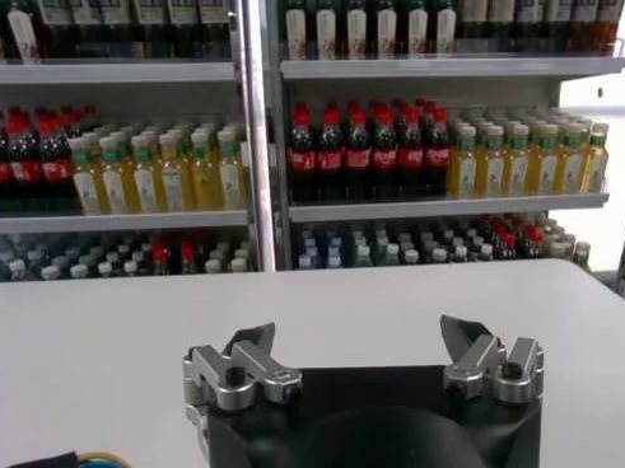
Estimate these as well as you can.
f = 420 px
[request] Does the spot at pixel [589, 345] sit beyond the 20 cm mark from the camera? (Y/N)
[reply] Y
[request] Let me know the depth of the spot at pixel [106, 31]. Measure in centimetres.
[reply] ~104.2 cm
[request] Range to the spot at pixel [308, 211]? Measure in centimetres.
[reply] ~109.9 cm
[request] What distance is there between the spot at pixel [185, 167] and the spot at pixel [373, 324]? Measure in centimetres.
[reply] ~80.0 cm
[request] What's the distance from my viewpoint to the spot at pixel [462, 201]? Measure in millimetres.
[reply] ~1093 mm
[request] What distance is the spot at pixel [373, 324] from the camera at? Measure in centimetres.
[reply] ~46.6 cm
